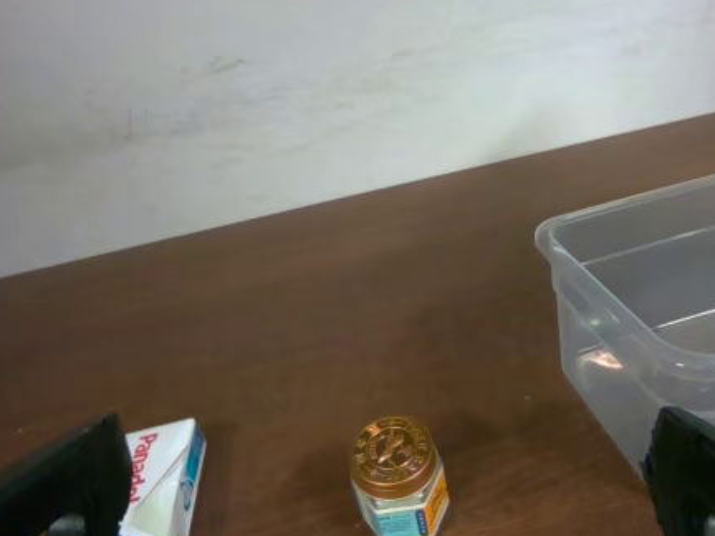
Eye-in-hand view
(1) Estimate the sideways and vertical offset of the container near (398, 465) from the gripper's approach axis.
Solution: right 0.2 centimetres and down 11.7 centimetres
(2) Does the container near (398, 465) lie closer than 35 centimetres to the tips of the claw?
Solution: yes
